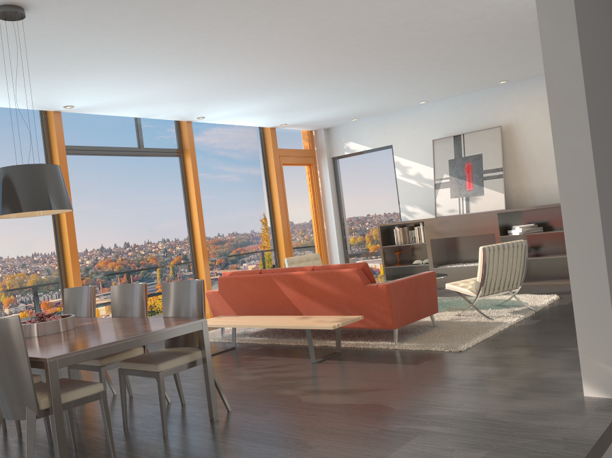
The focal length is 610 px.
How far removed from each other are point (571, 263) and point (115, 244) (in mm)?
6409

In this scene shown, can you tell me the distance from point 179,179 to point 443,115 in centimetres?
460

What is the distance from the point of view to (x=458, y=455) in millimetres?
3120

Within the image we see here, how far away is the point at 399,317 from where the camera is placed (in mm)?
5873

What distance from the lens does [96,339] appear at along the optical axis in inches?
150

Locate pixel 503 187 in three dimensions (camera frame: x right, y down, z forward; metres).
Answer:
(3.09, -0.66, 9.55)

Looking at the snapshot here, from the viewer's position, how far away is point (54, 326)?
435cm

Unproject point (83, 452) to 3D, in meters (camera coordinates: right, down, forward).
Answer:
(-1.42, 1.43, 3.84)

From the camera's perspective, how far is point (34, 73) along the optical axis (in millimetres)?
6114

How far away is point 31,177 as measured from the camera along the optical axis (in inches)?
169

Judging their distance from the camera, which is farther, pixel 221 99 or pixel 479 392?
pixel 221 99

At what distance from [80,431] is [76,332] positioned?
72 centimetres

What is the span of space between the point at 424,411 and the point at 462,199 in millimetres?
6571

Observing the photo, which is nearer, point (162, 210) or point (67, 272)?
point (67, 272)

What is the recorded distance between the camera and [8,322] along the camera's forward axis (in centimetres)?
326

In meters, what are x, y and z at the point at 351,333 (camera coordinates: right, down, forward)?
(0.49, 1.15, 6.65)

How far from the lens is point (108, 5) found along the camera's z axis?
15.2ft

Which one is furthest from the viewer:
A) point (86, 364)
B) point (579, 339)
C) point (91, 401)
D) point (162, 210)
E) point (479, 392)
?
point (162, 210)

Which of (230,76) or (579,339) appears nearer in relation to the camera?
(579,339)

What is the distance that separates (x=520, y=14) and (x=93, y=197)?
5806 millimetres

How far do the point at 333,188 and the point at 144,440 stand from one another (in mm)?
8436

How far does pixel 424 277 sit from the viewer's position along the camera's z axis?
6277 mm

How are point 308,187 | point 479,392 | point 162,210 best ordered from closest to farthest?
point 479,392 → point 162,210 → point 308,187
